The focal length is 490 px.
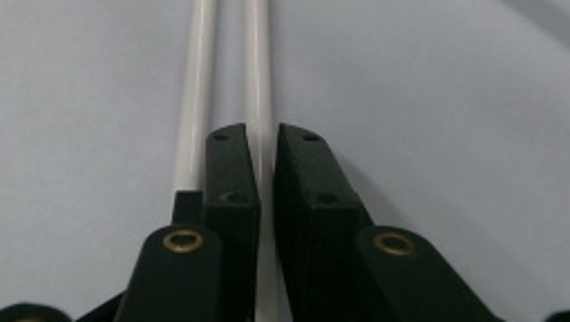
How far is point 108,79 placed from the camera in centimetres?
11.4

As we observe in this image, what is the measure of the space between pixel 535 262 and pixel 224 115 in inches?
2.99

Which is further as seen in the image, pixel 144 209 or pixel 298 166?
pixel 144 209

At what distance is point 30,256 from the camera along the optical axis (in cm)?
10.1

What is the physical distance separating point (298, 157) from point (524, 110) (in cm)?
7.1

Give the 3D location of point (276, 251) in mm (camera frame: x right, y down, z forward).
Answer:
(-2, 17, 92)

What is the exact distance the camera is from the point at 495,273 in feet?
0.377

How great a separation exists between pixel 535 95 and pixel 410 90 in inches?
1.25

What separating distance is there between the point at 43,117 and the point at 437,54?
9.9 cm

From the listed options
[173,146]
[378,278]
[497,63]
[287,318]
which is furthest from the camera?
[497,63]

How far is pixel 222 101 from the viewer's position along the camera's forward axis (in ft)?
0.361

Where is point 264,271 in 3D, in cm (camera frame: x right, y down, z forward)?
(-0.4, 2.0, 9.1)

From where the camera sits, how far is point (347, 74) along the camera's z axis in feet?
0.404

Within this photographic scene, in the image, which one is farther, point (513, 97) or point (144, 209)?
point (513, 97)

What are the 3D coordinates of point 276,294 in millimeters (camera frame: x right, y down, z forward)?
(-2, 24, 90)

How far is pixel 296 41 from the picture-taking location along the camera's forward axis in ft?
0.407

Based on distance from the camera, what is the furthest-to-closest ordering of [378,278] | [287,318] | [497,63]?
1. [497,63]
2. [287,318]
3. [378,278]

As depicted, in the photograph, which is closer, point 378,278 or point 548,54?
point 378,278

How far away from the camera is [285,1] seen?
0.127m

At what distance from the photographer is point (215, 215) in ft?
0.240

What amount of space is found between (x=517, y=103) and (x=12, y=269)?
125 millimetres

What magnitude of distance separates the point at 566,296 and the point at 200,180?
0.275 feet

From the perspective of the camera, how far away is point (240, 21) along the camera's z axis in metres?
0.124
